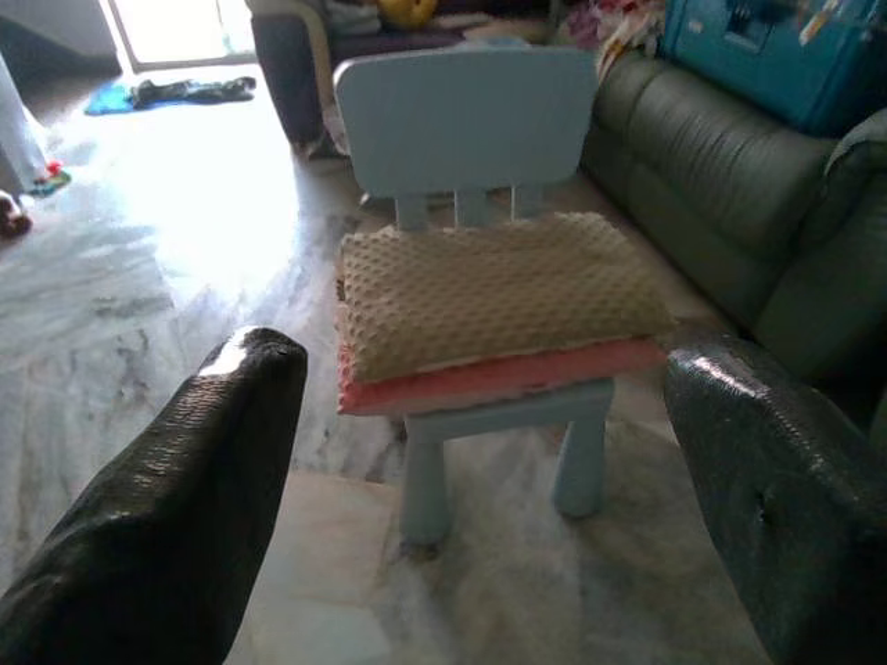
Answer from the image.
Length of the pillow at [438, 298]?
41.3 centimetres.

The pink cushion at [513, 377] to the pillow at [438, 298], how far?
13.9 centimetres.

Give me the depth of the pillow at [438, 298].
73.3 centimetres.

